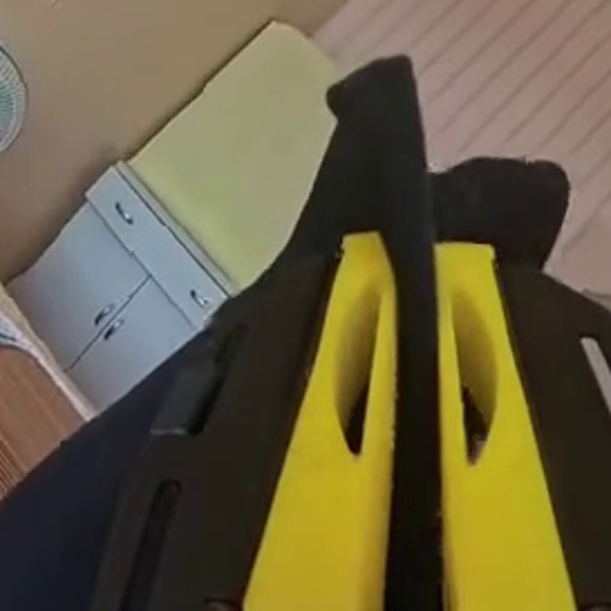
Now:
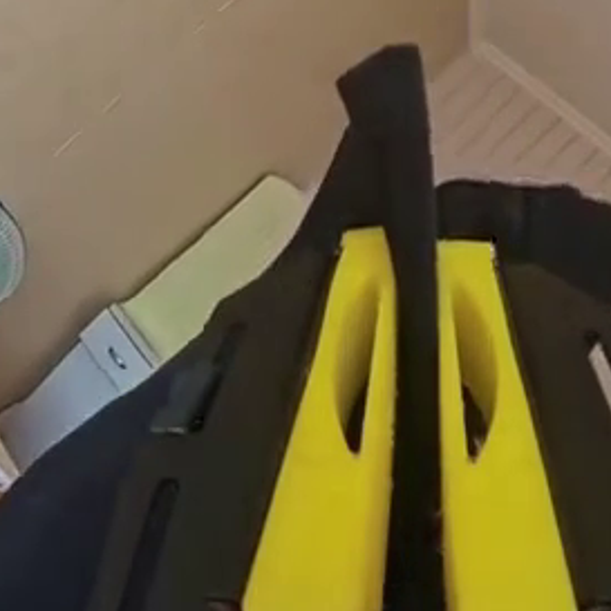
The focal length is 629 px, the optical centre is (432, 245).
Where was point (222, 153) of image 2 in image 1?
out of view
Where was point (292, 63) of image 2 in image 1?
out of view
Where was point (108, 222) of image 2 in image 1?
[109, 74]
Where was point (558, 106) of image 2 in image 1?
out of view
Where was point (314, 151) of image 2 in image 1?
out of view
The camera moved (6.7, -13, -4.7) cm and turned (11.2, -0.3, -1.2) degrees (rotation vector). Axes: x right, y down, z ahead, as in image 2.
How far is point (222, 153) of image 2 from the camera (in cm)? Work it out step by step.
In image 1: out of view, so can't triangulate
Depth ≈ 222.0 cm
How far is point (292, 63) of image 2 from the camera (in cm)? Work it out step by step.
In image 1: out of view, so can't triangulate
Depth ≈ 218.2 cm
